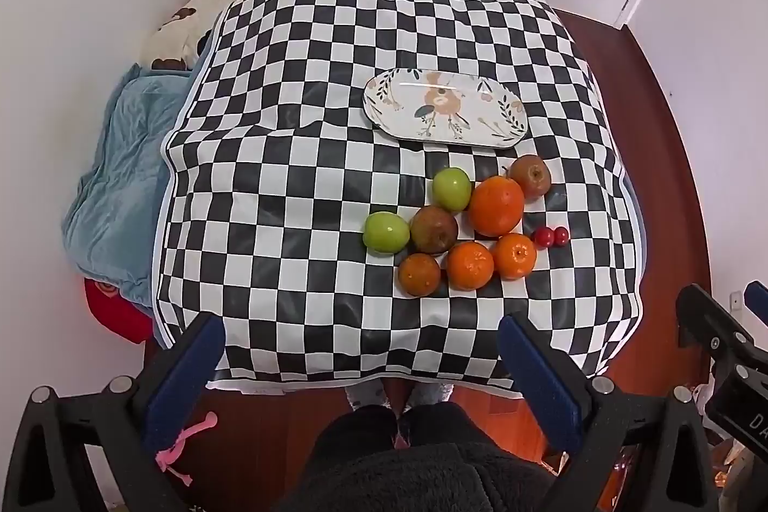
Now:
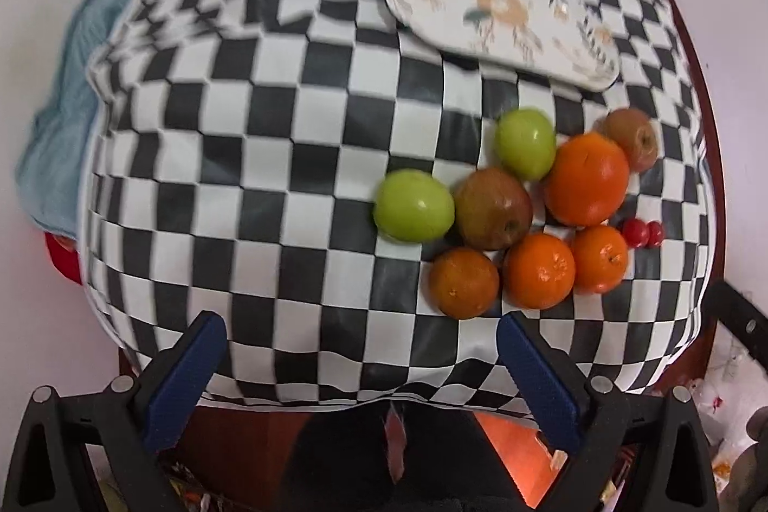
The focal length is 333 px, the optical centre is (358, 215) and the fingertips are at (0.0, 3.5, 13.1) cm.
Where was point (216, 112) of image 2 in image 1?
[267, 182]
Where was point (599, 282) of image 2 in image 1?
[516, 270]
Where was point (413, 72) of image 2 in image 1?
[382, 154]
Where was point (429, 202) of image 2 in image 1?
[393, 227]
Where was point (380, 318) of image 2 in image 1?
[370, 301]
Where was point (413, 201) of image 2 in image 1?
[384, 228]
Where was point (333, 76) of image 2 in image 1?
[335, 160]
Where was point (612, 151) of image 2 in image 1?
[509, 184]
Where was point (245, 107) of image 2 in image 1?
[286, 179]
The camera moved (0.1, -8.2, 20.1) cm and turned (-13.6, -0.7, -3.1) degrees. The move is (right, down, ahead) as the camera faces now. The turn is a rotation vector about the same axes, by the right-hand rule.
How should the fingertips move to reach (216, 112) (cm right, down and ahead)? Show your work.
In image 1: (267, 182)
Lens distortion: too large to triangulate
Estimated depth ≈ 28.9 cm
Right of the camera ≈ -13.7 cm
Down from the camera ≈ -9.9 cm
Offset = (right, down, depth) − fingertips = (-13.7, -9.9, 28.9) − (0.0, 3.5, 13.1) = (-13.7, -13.4, 15.8) cm
If I closed now, would that point be between the fingertips? no
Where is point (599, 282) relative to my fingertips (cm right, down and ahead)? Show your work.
In image 1: (516, 270)
Lens distortion: too large to triangulate
Estimated depth ≈ 24.3 cm
Right of the camera ≈ 22.1 cm
Down from the camera ≈ 6.2 cm
Offset = (right, down, depth) − fingertips = (22.1, 6.2, 24.3) − (0.0, 3.5, 13.1) = (22.1, 2.7, 11.2) cm
If I closed now, would that point be between the fingertips? no
